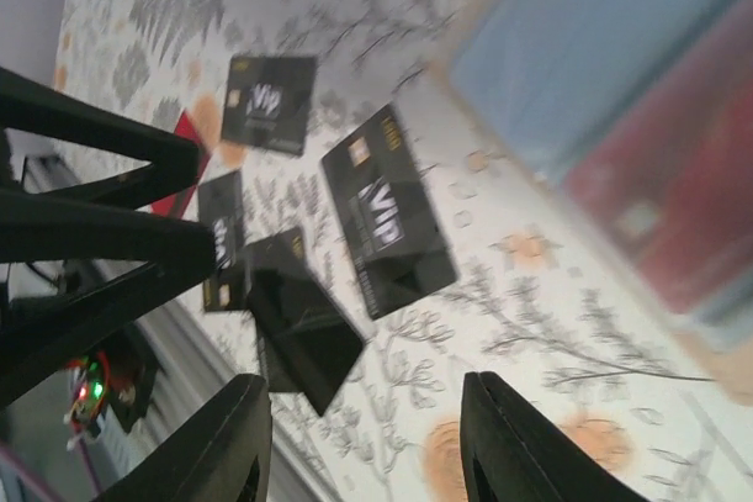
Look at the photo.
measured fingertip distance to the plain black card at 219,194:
26.2 centimeters.
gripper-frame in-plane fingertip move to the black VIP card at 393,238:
0.8 centimeters to the right / 3.9 centimeters down.
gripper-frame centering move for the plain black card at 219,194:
9.9 centimeters to the left / 6.2 centimeters down.
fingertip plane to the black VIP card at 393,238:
13.5 centimeters.
